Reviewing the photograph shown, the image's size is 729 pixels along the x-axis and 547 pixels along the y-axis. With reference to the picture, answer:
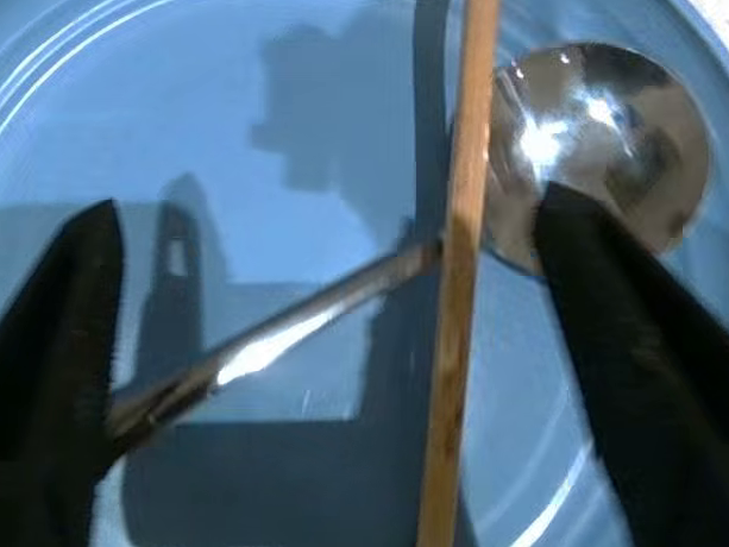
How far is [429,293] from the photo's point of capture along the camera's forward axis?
0.172 m

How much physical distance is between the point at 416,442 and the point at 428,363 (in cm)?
1.7

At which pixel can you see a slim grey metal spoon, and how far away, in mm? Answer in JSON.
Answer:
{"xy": [598, 130], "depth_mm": 162}

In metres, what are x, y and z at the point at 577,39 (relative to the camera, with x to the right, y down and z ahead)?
(0.045, -0.050, 0.171)

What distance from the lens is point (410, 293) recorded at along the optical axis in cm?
17.1

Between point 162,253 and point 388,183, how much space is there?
5.2 centimetres

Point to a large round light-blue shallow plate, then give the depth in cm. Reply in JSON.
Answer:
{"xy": [37, 118], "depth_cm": 16.1}

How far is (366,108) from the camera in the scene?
0.572ft

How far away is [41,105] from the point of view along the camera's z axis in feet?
0.527

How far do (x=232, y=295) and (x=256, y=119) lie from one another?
0.040 m

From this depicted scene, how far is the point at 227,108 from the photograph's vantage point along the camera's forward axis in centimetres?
17.0

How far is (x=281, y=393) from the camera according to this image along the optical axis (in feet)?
0.546

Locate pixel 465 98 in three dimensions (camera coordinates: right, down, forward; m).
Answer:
(0.019, -0.034, 0.152)

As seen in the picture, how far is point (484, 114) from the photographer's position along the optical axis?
0.152 meters

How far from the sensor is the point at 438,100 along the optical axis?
0.176 metres

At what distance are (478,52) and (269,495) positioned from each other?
10.0cm
